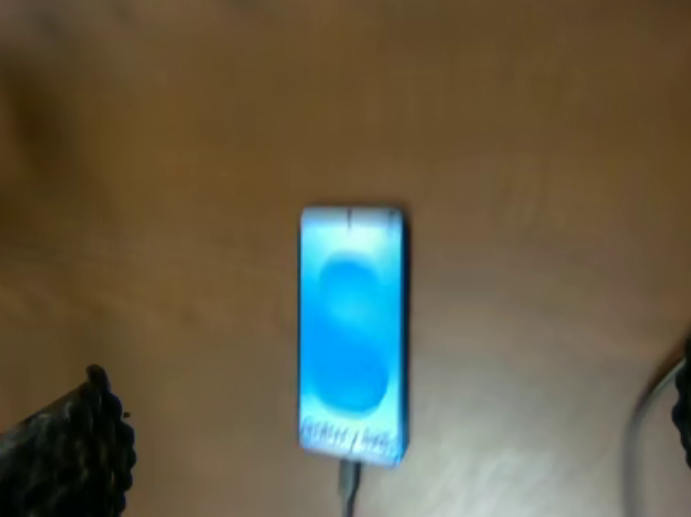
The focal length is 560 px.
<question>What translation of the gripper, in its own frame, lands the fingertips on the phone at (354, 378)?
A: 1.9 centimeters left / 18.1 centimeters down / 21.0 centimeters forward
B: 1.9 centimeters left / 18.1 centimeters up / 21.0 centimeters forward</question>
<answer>A</answer>
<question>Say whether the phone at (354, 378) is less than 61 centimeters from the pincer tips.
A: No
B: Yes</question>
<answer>B</answer>
